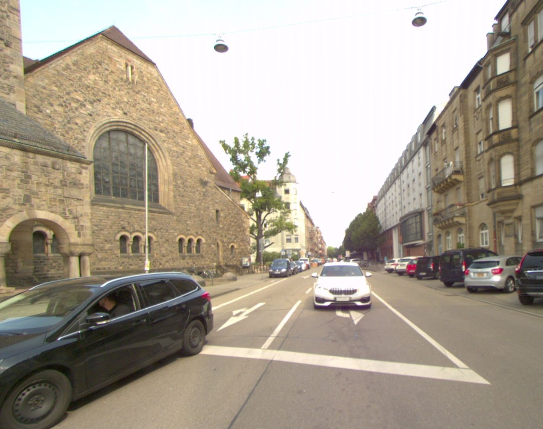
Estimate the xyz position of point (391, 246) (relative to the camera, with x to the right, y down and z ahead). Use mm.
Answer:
(25592, 6522, 68186)

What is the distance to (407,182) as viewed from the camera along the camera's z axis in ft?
172

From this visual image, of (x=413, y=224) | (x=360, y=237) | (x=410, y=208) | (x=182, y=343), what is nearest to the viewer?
(x=182, y=343)

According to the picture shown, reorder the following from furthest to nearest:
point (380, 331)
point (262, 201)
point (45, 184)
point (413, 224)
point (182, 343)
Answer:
point (262, 201) > point (413, 224) > point (45, 184) > point (380, 331) > point (182, 343)

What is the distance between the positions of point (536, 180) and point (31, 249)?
28.8 m

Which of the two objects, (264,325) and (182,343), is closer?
(182,343)

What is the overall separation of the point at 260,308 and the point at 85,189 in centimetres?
1194

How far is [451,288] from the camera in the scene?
1526 cm

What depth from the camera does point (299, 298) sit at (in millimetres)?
14259

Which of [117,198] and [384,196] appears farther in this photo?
[384,196]

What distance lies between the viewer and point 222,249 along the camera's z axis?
38264 millimetres

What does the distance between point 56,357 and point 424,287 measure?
17367 millimetres

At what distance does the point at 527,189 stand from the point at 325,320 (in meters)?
17.2

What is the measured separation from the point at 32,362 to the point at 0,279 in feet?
49.4

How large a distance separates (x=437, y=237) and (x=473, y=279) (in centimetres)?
2673

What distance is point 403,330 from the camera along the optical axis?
281 inches

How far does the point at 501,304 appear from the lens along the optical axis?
9855 millimetres

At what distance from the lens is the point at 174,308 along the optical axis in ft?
19.0

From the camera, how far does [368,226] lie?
66383 mm

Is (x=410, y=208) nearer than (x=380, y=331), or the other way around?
(x=380, y=331)

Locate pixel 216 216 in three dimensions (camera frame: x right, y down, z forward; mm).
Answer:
(-5020, 410, 36539)

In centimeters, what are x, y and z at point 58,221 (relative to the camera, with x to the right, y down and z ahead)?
(-940, 51, 1817)

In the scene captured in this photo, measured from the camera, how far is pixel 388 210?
72241mm
